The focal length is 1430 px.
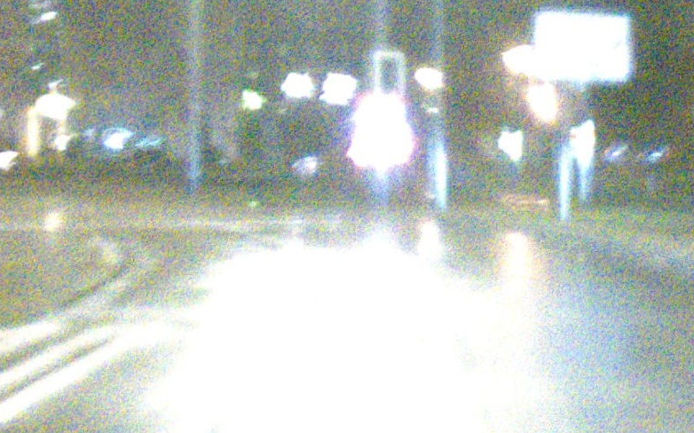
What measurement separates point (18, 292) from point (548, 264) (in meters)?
12.3

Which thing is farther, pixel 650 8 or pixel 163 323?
pixel 650 8

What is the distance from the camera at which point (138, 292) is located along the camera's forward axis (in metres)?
13.2

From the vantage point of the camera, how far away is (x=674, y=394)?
27.8 feet

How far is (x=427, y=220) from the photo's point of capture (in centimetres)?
2723

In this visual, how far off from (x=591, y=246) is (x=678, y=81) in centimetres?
517

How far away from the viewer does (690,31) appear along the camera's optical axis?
24058 millimetres

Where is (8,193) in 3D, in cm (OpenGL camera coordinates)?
(-959, 67, -4286)

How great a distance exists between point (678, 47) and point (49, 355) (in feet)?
53.3

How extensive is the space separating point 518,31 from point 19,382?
16180mm

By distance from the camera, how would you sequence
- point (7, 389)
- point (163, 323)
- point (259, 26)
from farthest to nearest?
point (259, 26) → point (163, 323) → point (7, 389)

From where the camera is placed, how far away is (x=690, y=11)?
78.6 ft

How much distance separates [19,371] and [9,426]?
1883 mm

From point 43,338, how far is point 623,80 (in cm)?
1535

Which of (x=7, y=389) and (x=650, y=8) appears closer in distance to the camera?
(x=7, y=389)

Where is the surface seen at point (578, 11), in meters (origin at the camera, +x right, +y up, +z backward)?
(3.91, 3.32, -24.03)

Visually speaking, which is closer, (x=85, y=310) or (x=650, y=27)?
(x=85, y=310)

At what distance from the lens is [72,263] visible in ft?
56.6

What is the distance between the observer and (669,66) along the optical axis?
24.1 meters

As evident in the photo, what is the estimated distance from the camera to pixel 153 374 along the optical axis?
31.0ft

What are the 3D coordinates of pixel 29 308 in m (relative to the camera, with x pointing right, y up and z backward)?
(-2.67, -0.73, -12.79)

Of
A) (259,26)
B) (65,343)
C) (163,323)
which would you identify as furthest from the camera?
(259,26)

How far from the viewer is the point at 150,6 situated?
29119 mm
